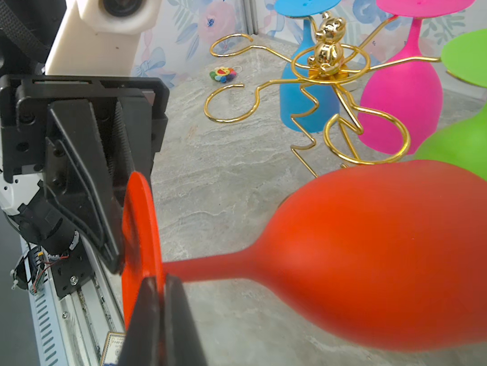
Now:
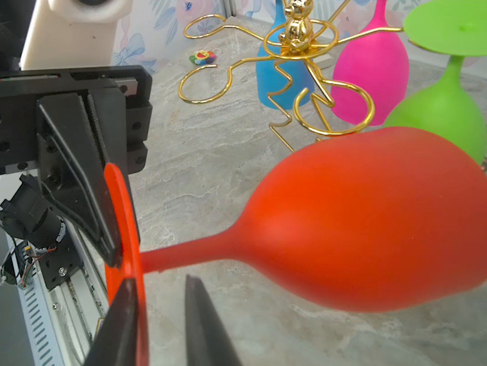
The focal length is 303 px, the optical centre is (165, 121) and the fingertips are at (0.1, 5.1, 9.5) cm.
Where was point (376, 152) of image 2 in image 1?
[406, 184]
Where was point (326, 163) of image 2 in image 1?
[352, 191]
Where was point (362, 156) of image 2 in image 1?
[390, 187]
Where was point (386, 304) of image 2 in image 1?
[411, 344]
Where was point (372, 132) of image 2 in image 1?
[402, 163]
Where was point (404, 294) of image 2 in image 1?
[431, 336]
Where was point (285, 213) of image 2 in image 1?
[306, 239]
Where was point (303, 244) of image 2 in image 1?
[324, 273]
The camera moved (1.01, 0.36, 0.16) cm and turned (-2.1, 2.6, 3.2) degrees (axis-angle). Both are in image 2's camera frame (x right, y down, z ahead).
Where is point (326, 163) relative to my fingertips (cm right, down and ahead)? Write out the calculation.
Match in image 1: (352, 191)
Lens distortion: small
Without the rotation = (352, 191) rotated by (2.1, -2.6, -3.2) degrees = (335, 168)
Shift in x = 335 - 326 = 9 px, too small to triangulate
Depth ≈ 13.1 cm
Right of the camera = (x - centre x) · depth / focal length = (326 - 165) · 13.1 / 303 = 7.0 cm
Down from the camera = (y - centre y) · depth / focal length = (163 - 121) · 13.1 / 303 = 1.8 cm
From the fingertips = (right, down, depth) - fingertips = (7.0, 1.8, 13.1) - (0.1, 5.1, 9.5) = (6.9, -3.3, 3.6) cm
Would closing now pinch that exact spot? no
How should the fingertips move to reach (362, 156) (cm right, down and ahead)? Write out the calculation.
Match in image 1: (390, 187)
Lens distortion: small
Without the rotation = (390, 187) rotated by (2.1, -2.6, -3.2) degrees = (371, 162)
Shift in x = 371 - 362 = 9 px, too small to triangulate
Depth ≈ 13.0 cm
Right of the camera = (x - centre x) · depth / focal length = (362 - 165) · 13.0 / 303 = 8.5 cm
Down from the camera = (y - centre y) · depth / focal length = (156 - 121) · 13.0 / 303 = 1.5 cm
From the fingertips = (right, down, depth) - fingertips = (8.5, 1.5, 13.0) - (0.1, 5.1, 9.5) = (8.4, -3.6, 3.5) cm
Would closing now pinch that exact spot? no
